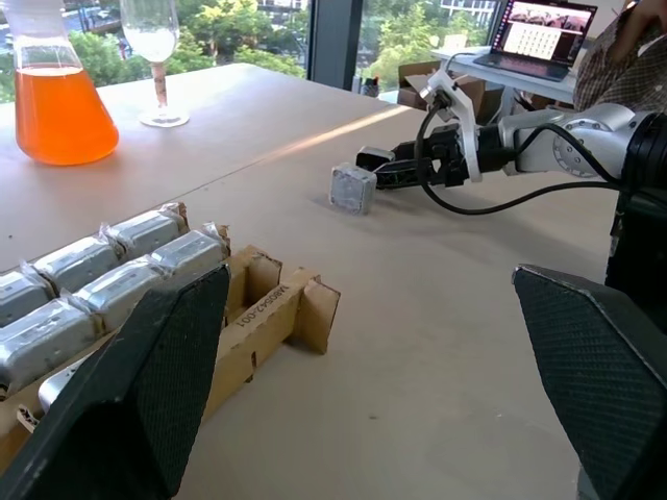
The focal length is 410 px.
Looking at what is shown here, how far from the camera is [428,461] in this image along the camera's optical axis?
0.671 ft

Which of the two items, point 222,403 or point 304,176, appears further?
point 304,176

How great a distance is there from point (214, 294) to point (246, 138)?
0.467 meters

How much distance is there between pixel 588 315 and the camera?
0.072 meters

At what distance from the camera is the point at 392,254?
35.0 cm

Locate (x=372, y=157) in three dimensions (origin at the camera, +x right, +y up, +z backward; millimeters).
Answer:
(37, 97, -427)

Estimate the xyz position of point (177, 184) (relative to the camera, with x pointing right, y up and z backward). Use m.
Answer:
(-0.159, 0.066, -0.409)

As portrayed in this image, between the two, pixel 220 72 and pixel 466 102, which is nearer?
pixel 466 102

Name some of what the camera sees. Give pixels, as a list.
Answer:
- laptop (542,28)

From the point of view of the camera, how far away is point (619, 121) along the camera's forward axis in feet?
1.062

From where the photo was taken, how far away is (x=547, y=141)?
352 millimetres

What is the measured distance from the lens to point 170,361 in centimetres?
6.8

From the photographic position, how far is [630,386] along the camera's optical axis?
6.2 cm

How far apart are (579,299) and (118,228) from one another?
0.243 meters

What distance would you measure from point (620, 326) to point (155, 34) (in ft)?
1.825

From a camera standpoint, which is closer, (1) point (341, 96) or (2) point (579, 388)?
(2) point (579, 388)

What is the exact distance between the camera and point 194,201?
38.5 centimetres

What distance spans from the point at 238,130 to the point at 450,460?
0.468 meters
